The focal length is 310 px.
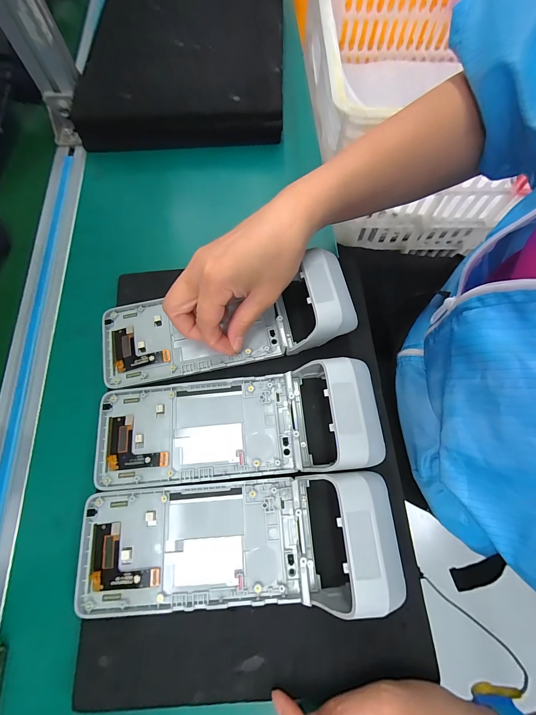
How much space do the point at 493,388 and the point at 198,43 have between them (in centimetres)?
53.2

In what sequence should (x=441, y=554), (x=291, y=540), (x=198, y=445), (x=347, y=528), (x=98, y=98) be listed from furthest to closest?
1. (x=441, y=554)
2. (x=98, y=98)
3. (x=198, y=445)
4. (x=291, y=540)
5. (x=347, y=528)

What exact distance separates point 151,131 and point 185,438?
14.47 inches

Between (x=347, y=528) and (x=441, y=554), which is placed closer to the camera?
(x=347, y=528)

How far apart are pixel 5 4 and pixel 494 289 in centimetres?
52.3

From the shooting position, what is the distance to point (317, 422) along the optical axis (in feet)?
0.878

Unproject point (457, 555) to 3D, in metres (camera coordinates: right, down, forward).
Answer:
(0.241, 0.252, 0.390)

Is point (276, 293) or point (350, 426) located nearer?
point (350, 426)

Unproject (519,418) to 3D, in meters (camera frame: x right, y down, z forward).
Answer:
(0.141, 0.034, 0.172)

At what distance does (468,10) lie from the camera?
0.744 feet

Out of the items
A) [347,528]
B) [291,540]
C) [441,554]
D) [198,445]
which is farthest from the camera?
[441,554]

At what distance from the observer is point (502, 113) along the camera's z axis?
23.7 centimetres

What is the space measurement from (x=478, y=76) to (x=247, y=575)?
40.4cm

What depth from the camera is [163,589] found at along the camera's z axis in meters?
0.222

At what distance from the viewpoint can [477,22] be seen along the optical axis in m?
0.222

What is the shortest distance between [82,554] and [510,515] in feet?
0.988

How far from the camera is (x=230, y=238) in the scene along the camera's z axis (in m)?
0.228

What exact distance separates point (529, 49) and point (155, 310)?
338 mm

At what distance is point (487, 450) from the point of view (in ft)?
0.641

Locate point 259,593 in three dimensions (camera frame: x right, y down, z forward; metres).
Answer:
(-0.006, 0.169, 0.218)

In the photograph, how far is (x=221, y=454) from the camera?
253 mm

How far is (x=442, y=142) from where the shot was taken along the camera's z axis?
0.255 metres

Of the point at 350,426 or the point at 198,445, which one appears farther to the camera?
the point at 198,445
